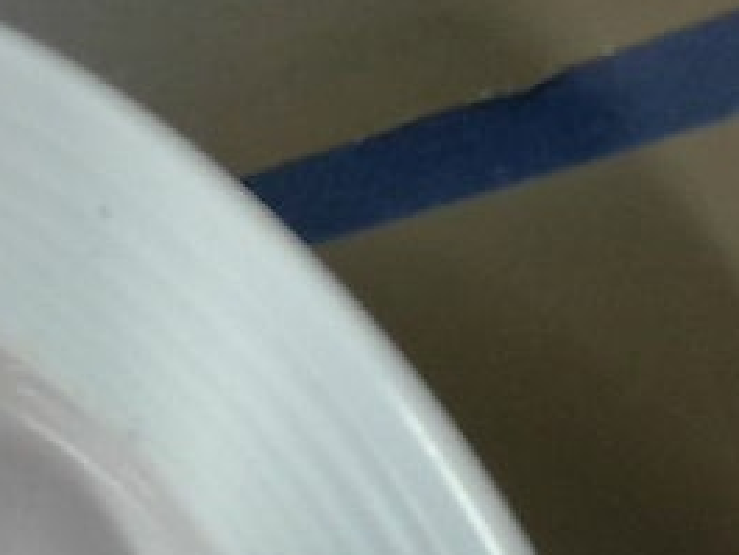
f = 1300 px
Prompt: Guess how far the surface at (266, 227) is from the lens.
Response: 11.4 cm

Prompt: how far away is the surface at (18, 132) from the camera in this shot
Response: 12.2 cm

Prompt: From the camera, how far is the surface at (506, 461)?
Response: 14.3 cm

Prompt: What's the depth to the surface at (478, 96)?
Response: 14.1 cm

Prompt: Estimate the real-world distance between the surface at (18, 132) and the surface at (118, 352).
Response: 2.3 cm

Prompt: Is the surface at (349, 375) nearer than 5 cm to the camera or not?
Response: no

